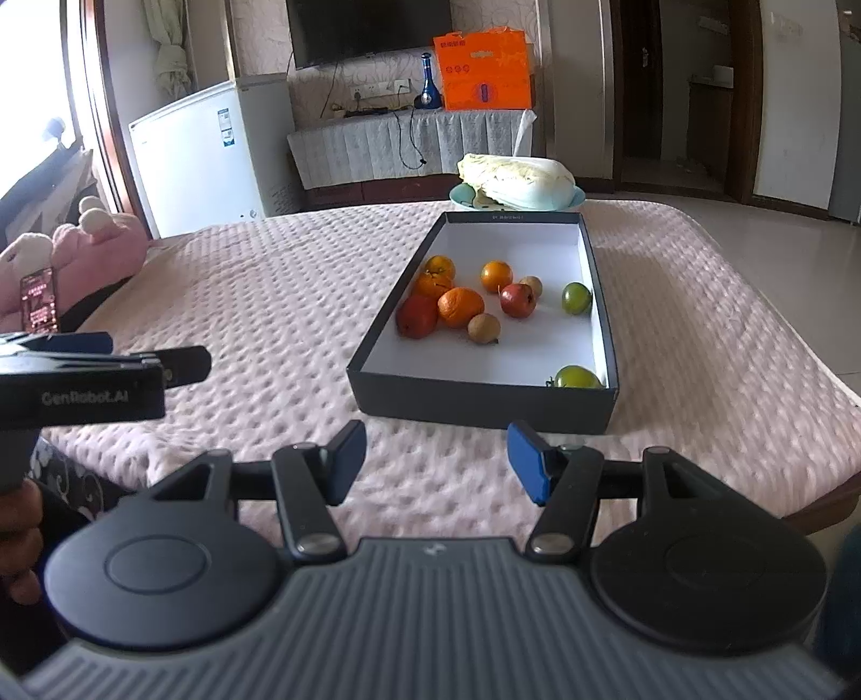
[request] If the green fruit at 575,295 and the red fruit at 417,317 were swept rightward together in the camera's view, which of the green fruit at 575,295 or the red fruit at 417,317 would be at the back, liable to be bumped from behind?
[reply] the red fruit
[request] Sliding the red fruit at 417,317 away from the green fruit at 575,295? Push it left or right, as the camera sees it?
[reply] left
